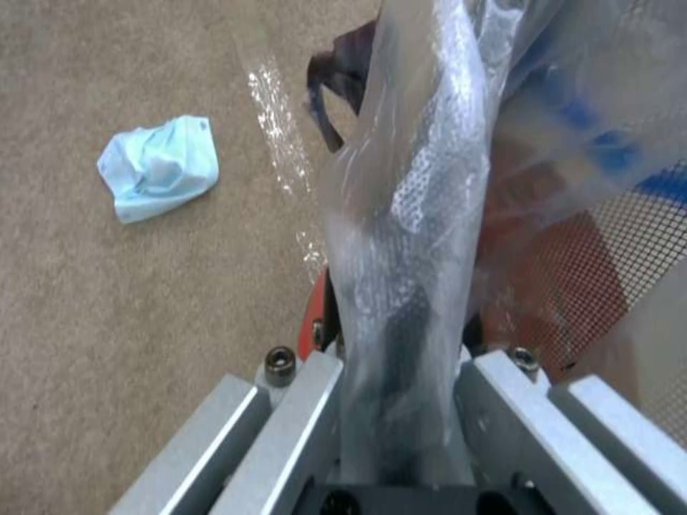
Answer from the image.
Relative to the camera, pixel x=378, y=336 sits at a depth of 84 mm.
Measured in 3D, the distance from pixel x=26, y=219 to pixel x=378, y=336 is 454 mm.
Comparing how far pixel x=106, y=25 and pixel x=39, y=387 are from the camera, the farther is pixel x=106, y=25.
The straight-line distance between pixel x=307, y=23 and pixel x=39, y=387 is 435 mm.
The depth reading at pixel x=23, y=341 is 344 mm.
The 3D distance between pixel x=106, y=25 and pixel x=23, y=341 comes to 299 mm.
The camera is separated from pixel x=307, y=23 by 471 mm.
